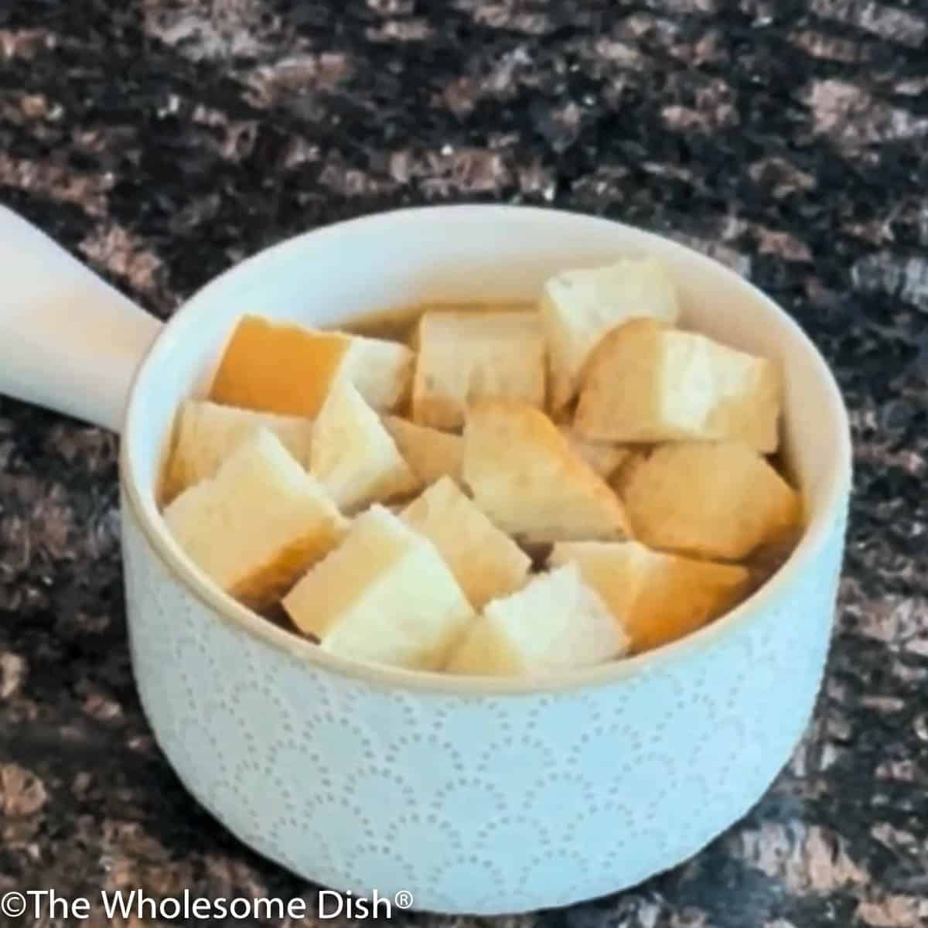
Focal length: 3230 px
How long do you think the bowl rim seen at 475,682 is? Report lengths in m. Answer in a sentence.

Tip to tip, the bowl rim seen at 475,682 measures about 0.111 m.

What is the length of the cubed bread piece seen at 677,390 at its widest or tallest, whichever is longer? Report lengths in m. Answer in a sentence.

In real life, the cubed bread piece seen at 677,390 is about 0.033 m long.

